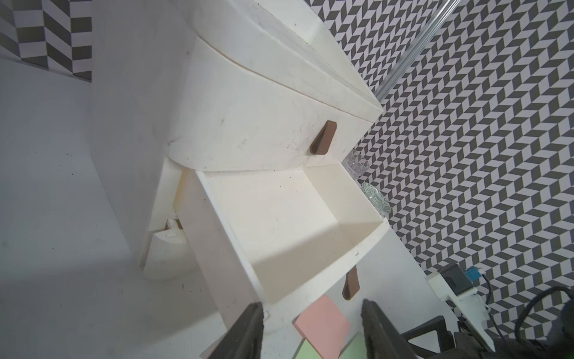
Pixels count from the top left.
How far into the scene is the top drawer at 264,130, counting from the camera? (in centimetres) Looks like 16.1 cm.
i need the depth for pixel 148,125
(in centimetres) 14.4 cm or so.
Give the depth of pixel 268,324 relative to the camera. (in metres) About 0.108 m from the camera.
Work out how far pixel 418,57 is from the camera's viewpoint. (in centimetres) Depth: 70.6 cm.
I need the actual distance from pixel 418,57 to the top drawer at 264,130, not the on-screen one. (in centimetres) Estimated: 80.2 cm.
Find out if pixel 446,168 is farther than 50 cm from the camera yep
